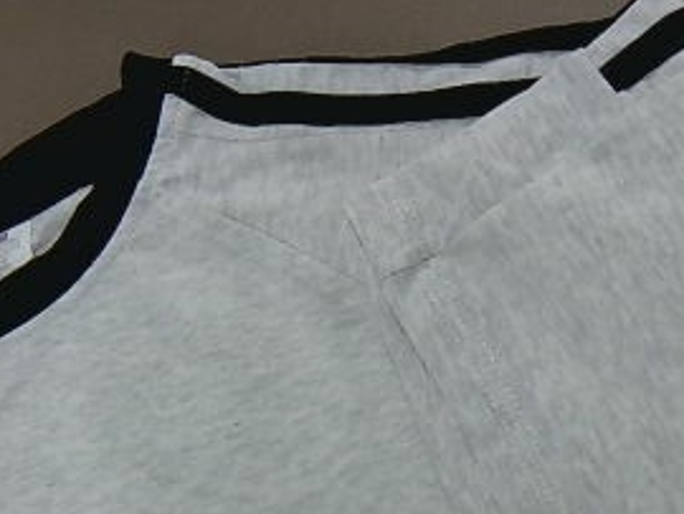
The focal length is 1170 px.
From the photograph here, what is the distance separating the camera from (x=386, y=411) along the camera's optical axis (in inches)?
14.37

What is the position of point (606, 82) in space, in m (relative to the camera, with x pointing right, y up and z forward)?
(0.080, 0.053, 0.356)

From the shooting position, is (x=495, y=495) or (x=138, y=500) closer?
(x=495, y=495)

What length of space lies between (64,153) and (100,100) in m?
0.02

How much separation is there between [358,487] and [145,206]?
13.6 centimetres

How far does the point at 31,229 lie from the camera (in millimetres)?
453

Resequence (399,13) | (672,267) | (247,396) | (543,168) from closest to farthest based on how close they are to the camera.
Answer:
(672,267), (543,168), (247,396), (399,13)

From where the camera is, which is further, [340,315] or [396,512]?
[340,315]

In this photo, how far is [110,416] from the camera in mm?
408

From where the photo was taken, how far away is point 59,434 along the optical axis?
41.4cm

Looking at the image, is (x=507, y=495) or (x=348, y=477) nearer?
(x=507, y=495)

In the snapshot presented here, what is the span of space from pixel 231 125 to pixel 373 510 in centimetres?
15.1

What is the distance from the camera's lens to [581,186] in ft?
1.16

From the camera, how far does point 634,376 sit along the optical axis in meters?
0.33

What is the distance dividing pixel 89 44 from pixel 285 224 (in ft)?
0.41

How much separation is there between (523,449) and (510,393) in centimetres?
1.8

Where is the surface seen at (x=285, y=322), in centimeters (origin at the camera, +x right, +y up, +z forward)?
(-1.9, -2.2, 39.2)

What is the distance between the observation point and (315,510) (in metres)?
0.36

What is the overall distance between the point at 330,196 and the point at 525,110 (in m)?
0.07

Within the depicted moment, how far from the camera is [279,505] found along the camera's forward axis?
369 millimetres

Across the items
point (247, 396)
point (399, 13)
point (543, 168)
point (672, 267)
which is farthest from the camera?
point (399, 13)

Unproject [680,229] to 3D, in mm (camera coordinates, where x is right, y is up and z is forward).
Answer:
(98, 9, 334)

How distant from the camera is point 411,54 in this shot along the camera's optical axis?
1.357 ft
